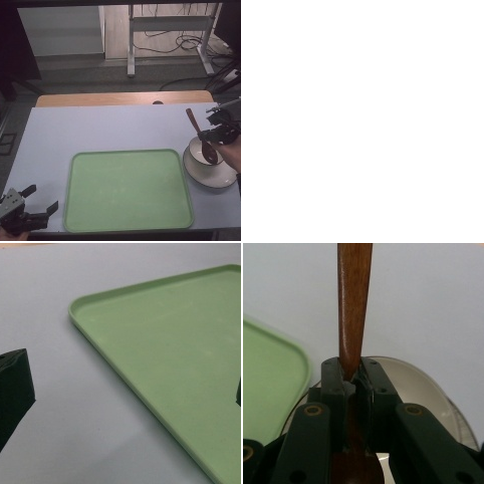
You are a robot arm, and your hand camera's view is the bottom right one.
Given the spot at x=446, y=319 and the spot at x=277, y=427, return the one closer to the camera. The spot at x=277, y=427.
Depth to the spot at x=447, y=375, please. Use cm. Approx. 25.7 centimetres.
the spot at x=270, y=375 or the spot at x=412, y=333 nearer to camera The spot at x=270, y=375.
